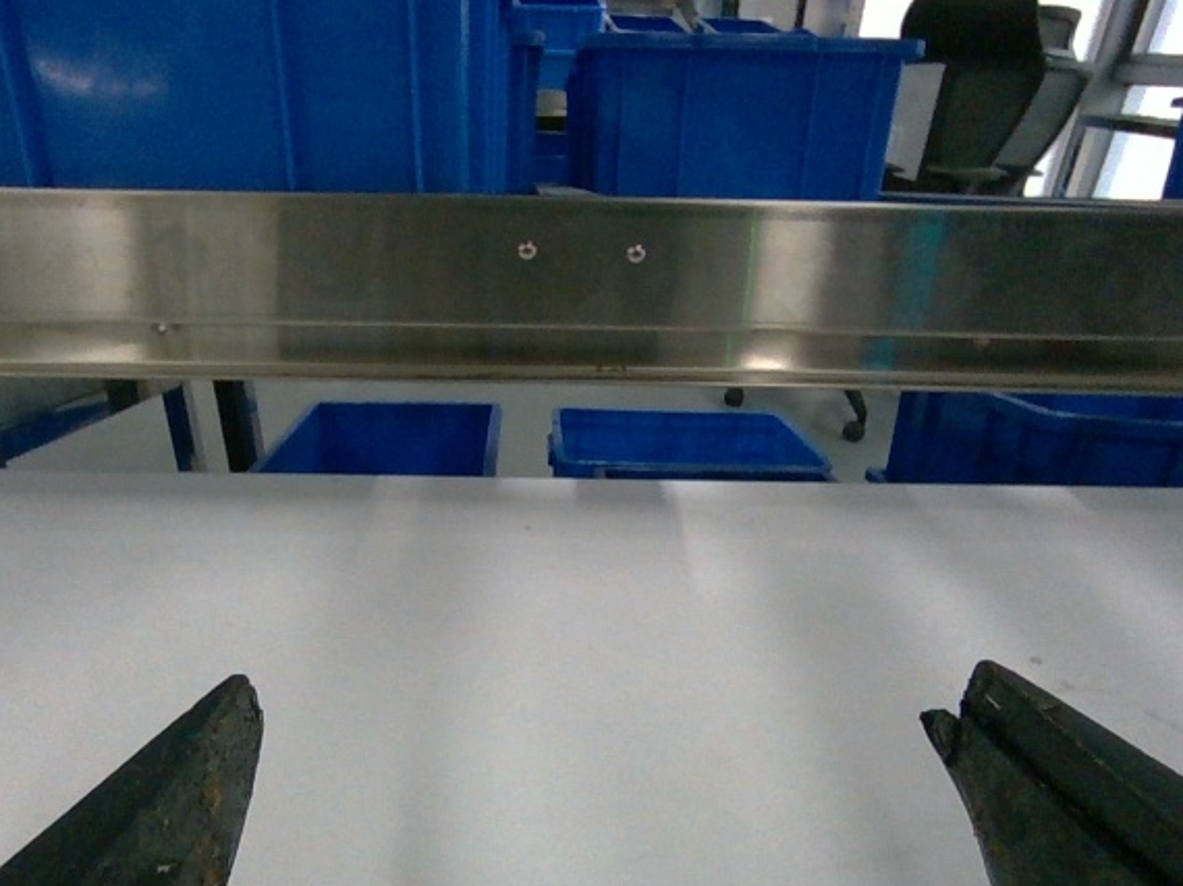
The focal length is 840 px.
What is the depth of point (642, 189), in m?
0.921
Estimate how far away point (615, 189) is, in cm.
91.7
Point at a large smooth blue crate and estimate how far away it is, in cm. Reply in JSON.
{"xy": [748, 135], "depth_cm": 90.0}
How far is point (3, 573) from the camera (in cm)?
45.8
